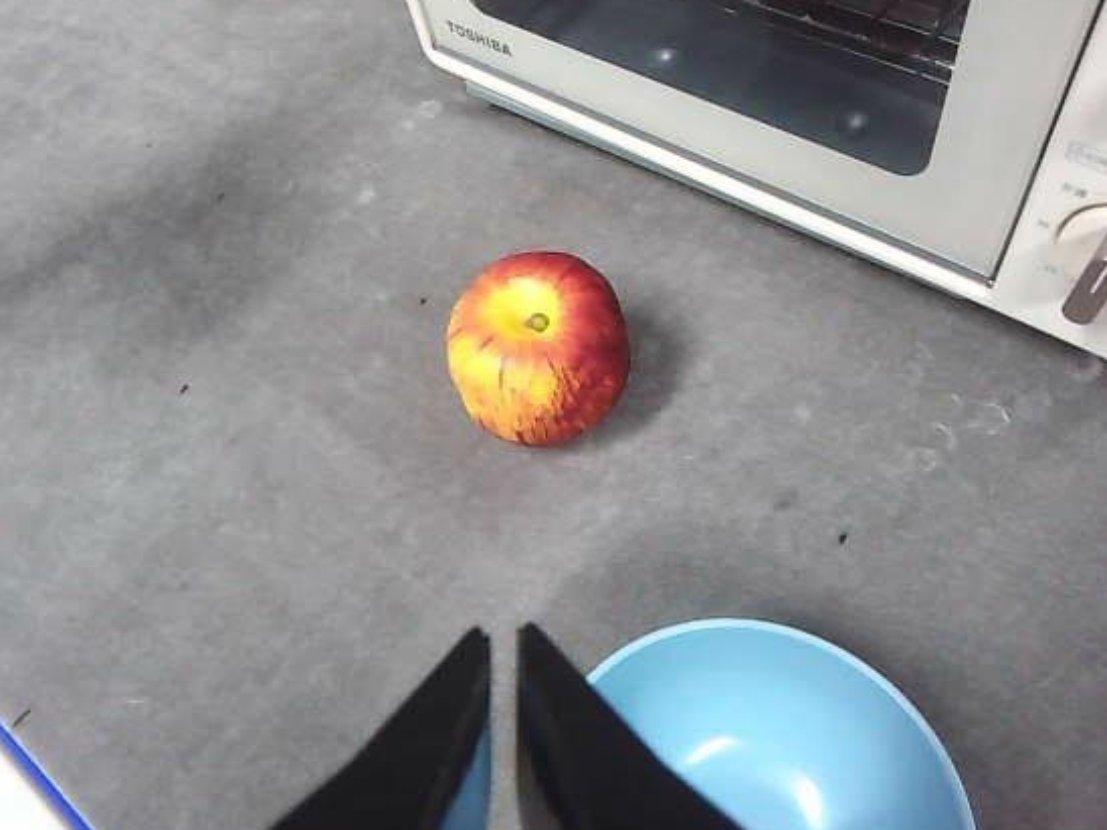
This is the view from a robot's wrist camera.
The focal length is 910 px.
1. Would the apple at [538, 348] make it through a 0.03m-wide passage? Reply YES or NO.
NO
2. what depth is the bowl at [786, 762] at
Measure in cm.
30cm
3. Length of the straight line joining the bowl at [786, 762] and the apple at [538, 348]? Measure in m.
0.17m
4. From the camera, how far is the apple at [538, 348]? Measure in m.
0.34m
